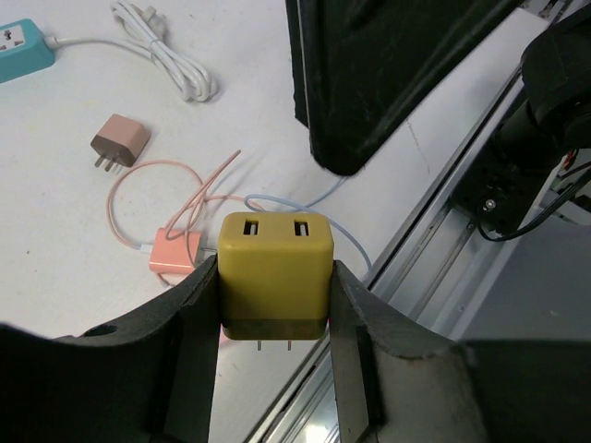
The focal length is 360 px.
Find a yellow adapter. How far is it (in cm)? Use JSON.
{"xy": [273, 254], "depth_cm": 12.1}
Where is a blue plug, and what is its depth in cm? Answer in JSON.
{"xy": [25, 54], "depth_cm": 42.1}
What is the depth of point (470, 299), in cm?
33.5
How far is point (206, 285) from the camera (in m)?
0.111
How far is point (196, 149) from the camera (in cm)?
40.0
